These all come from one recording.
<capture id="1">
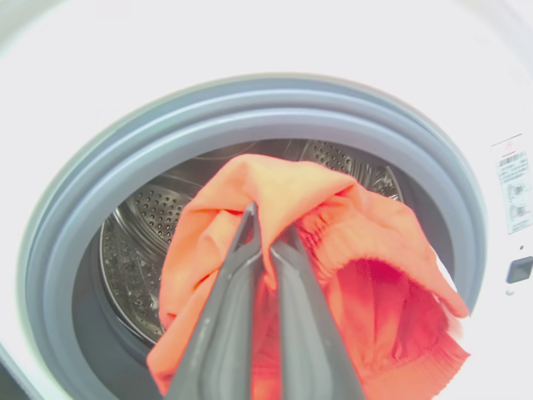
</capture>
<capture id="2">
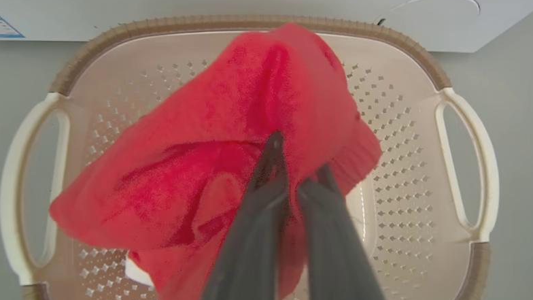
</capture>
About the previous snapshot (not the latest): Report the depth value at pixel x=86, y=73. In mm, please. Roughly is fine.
133
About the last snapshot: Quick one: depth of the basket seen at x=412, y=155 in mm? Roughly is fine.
312
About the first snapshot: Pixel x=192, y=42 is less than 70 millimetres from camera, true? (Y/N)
N.
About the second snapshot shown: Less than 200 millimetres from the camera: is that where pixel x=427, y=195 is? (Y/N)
N.
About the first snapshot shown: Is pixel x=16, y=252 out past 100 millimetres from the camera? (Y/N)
Y.
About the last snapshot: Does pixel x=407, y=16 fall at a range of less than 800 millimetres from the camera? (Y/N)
Y.
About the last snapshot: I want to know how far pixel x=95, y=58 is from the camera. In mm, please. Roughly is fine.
255
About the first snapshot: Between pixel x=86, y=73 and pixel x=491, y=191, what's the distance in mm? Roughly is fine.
257
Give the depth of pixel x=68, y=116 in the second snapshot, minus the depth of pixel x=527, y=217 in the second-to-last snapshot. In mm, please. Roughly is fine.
49
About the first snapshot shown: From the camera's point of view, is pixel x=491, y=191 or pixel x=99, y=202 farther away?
pixel x=491, y=191
